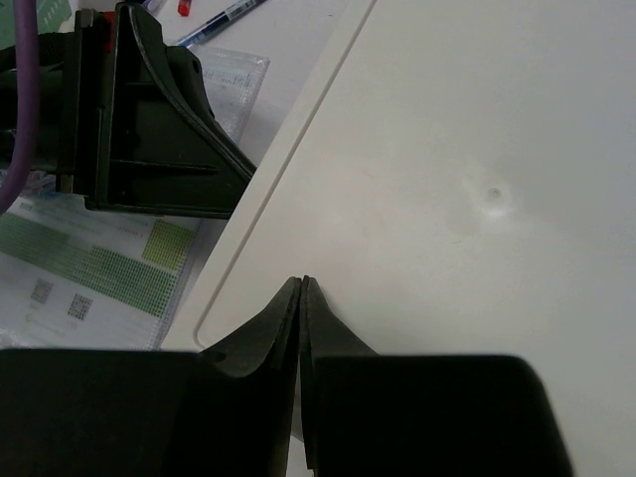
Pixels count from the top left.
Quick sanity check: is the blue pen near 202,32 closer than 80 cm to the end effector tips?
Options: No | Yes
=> Yes
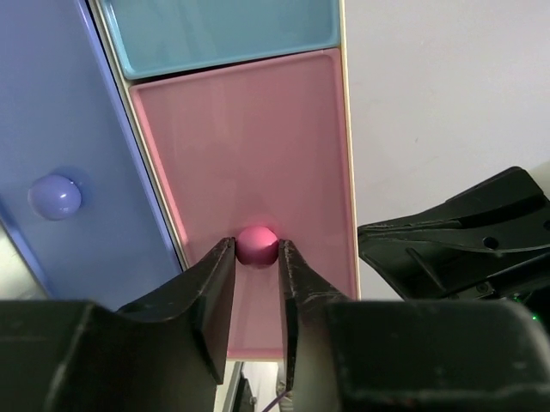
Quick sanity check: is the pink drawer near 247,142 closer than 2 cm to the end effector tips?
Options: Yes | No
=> No
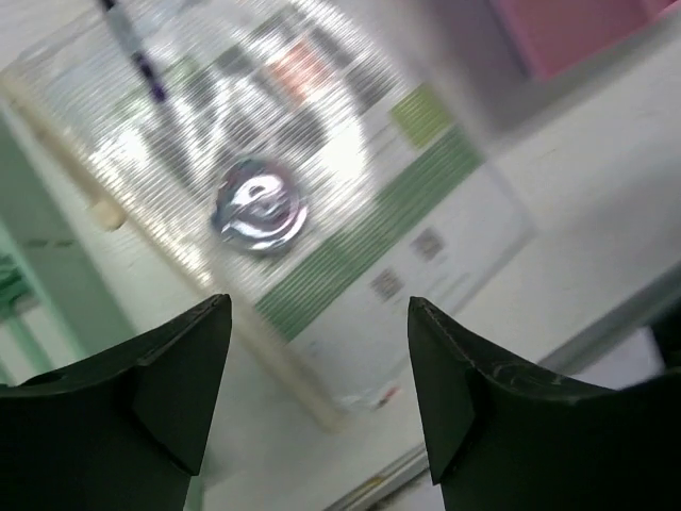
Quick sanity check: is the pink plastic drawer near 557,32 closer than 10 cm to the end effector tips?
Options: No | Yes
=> No
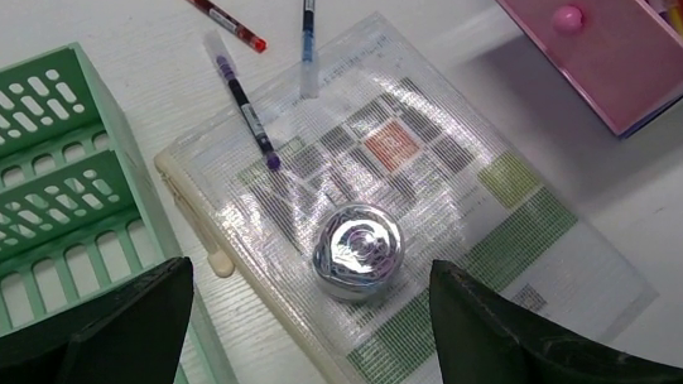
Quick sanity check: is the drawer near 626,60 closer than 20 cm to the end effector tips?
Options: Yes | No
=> No
